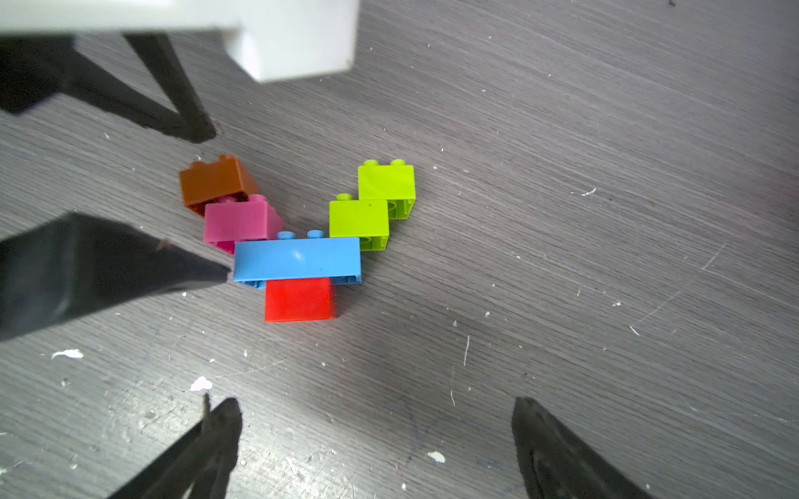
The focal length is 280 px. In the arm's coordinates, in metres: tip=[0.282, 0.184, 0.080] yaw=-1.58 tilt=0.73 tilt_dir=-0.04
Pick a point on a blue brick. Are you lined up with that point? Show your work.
Blue brick: at (314, 257)
Spot straight below the gripper: (387, 379)
Error right in the picture ≈ -0.039 m
Error up in the picture ≈ 0.059 m
Picture right, in the arm's axes = (cos(yaw), sin(yaw)) = (cos(-1.58), sin(-1.58)) = (-0.009, -1.000)
Picture up, in the arm's axes = (-sin(yaw), cos(yaw)) = (1.000, -0.009)
Move = error right × picture right + error up × picture up = -0.039 × (-0.009, -1.000) + 0.059 × (1.000, -0.009) = (0.059, 0.038) m
Target = tip + move = (0.282, 0.184) + (0.059, 0.038) = (0.341, 0.222) m
Distance to move = √(0.059² + 0.038²) = 0.070 m
Lined up (within 0.02 m)? 0.070 ≥ 0.02, so no
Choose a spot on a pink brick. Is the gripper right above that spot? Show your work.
Pink brick: at (248, 221)
Spot straight below the gripper: (387, 379)
Error right in the picture ≈ -0.074 m
Error up in the picture ≈ 0.075 m
Picture right, in the arm's axes = (cos(yaw), sin(yaw)) = (cos(-1.58), sin(-1.58)) = (-0.009, -1.000)
Picture up, in the arm's axes = (-sin(yaw), cos(yaw)) = (1.000, -0.009)
Move = error right × picture right + error up × picture up = -0.074 × (-0.009, -1.000) + 0.075 × (1.000, -0.009) = (0.076, 0.073) m
Target = tip + move = (0.282, 0.184) + (0.076, 0.073) = (0.358, 0.257) m
Distance to move = √(0.076² + 0.073²) = 0.105 m
Lined up (within 0.02 m)? 0.105 ≥ 0.02, so no
